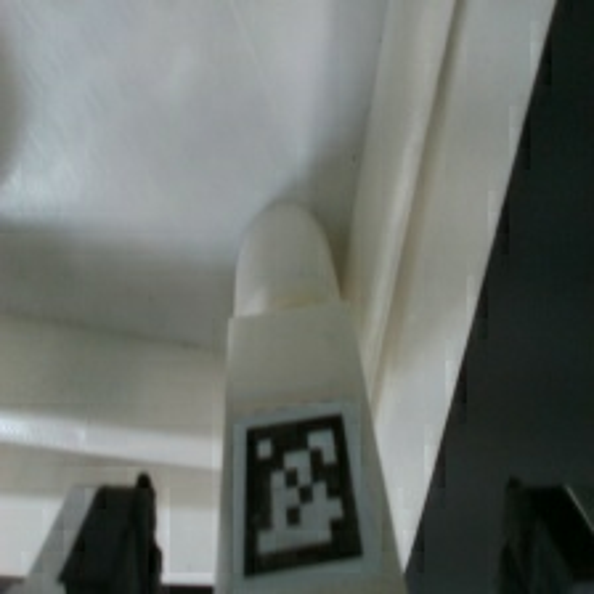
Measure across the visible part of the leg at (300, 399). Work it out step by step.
True size ≈ 3.1 cm
Endpoints: (226, 399), (364, 399)
Size in pixels = 364 - 226 = 138 px
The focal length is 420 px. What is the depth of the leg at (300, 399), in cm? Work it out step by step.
Depth = focal length * true size / size in pixels = 420 * 3.1 / 138 = 9.4 cm
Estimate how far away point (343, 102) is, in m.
0.13
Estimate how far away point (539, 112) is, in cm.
14.0
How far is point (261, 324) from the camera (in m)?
0.11
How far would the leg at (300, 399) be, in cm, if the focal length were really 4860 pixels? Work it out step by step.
Depth = focal length * true size / size in pixels = 4860 * 3.1 / 138 = 109.2 cm
